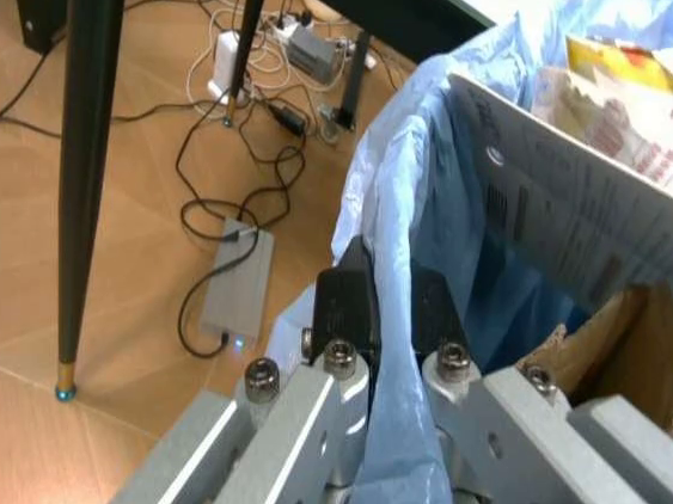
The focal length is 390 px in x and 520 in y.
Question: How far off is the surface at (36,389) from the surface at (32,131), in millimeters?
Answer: 526 millimeters

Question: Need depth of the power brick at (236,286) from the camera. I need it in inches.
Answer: 36.3 inches

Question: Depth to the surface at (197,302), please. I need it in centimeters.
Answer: 90.1 centimeters

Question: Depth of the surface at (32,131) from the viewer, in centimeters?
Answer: 96.3 centimeters

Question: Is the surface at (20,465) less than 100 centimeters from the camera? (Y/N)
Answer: Y

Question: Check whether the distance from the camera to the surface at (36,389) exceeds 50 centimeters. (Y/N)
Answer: Y

